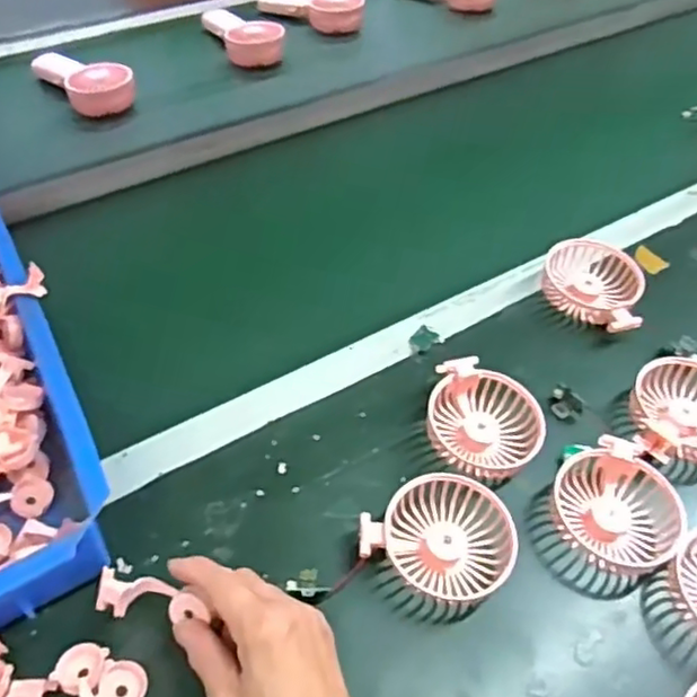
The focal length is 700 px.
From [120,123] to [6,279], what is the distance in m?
0.39

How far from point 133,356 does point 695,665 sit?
0.59 m

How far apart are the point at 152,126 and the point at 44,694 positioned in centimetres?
68.4

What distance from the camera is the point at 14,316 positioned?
1.838 ft

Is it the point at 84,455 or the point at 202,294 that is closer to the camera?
the point at 84,455

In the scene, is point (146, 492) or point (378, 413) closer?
point (146, 492)

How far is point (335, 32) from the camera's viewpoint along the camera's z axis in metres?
1.09

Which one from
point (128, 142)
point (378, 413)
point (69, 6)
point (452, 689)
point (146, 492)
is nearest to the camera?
point (452, 689)

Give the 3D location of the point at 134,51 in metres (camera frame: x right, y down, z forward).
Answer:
(-0.327, -0.454, 1.023)

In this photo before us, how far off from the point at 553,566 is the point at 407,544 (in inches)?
4.38

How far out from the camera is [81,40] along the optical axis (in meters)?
1.04

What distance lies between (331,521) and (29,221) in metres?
0.49

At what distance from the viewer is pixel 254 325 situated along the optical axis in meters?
0.83

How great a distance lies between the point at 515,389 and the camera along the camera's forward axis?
57.6 centimetres

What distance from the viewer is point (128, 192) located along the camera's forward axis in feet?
2.66

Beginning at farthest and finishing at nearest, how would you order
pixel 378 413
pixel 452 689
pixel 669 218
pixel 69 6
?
pixel 69 6
pixel 669 218
pixel 378 413
pixel 452 689

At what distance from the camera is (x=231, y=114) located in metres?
0.93

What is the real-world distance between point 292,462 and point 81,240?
40.3 cm

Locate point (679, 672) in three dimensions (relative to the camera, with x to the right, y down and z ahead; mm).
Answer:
(221, 217, 492)

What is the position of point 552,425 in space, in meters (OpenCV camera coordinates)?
(0.169, 0.064, 0.594)

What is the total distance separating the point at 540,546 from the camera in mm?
532

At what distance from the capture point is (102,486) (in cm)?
44.8

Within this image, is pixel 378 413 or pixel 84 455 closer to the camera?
pixel 84 455
